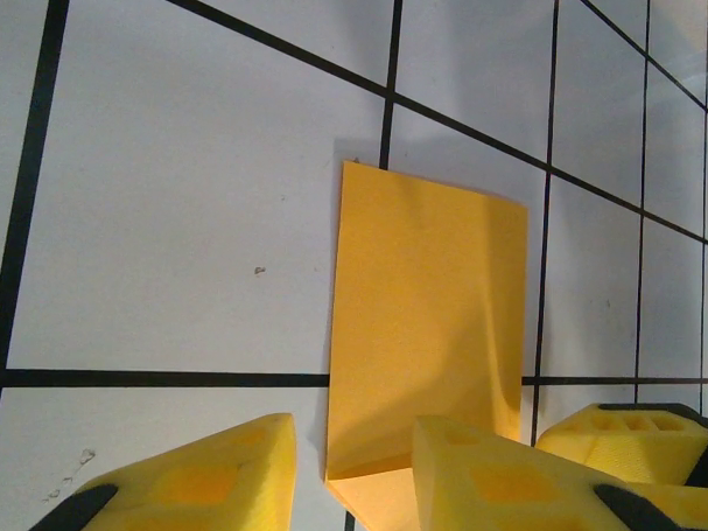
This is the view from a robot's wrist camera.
How far does the paper located at (429, 326) sit from the spot at pixel (132, 15)? Approx. 13.3 cm.
Please tell me the depth of the paper located at (429, 326) as seen from the camera. Approx. 17.2 cm.
Does the spot at pixel (163, 463) appear deeper in the image than the spot at pixel (660, 93)? Reply YES or NO. NO.
What depth would a depth sensor at the camera report for the spot at pixel (163, 231)? Approx. 11.8 cm.
depth of the spot at pixel (295, 313) Approx. 13.9 cm.
For my depth test, please say which of the spot at pixel (132, 15) and the spot at pixel (272, 518) is the farther object. The spot at pixel (132, 15).
